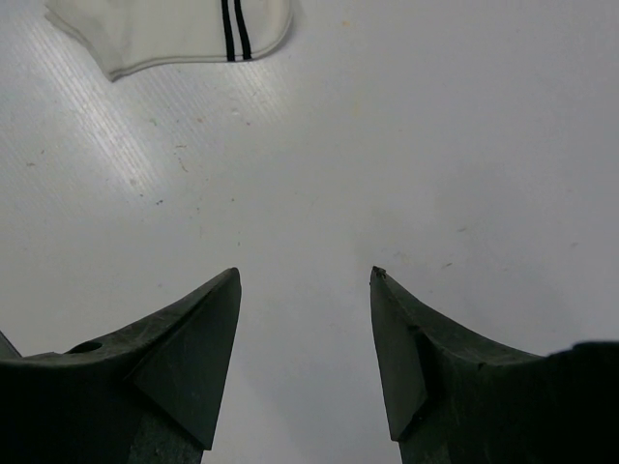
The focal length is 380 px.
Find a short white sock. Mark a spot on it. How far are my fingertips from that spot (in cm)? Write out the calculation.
Where the fingertips would meet: at (303, 277), depth: about 14.9 cm
Short white sock: at (130, 36), depth: about 31.1 cm
Forward = object depth - fingertip depth = 31.1 - 14.9 = 16.2 cm
Right of the fingertips: about -14.9 cm
Down from the fingertips: about -17.9 cm
Straight-line distance = sqrt(forward^2 + right^2 + down^2) = sqrt(16.2^2 + (-14.9)^2 + (-17.9)^2) = 28.4 cm
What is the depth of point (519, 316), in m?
0.38
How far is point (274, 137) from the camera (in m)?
0.33
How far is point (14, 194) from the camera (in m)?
0.32
